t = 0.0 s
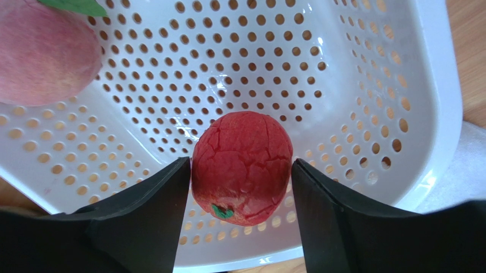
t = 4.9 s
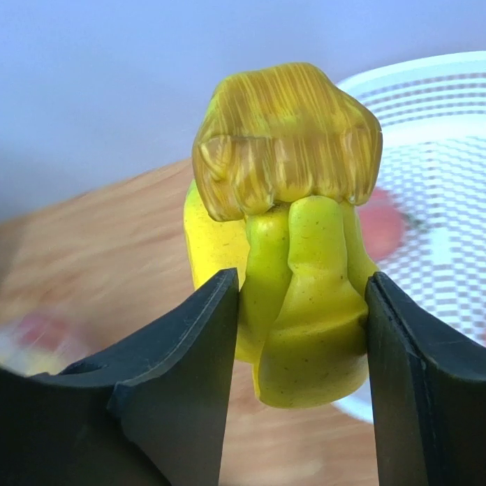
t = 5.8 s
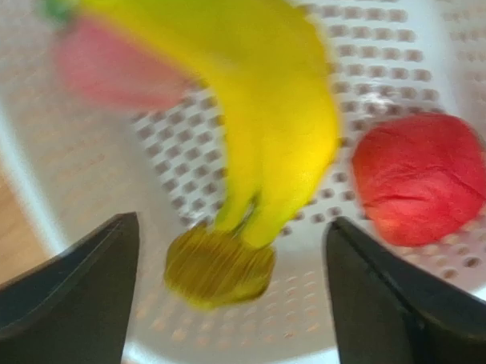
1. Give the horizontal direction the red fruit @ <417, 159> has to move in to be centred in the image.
left
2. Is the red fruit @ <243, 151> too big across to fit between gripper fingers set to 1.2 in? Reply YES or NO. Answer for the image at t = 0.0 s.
YES
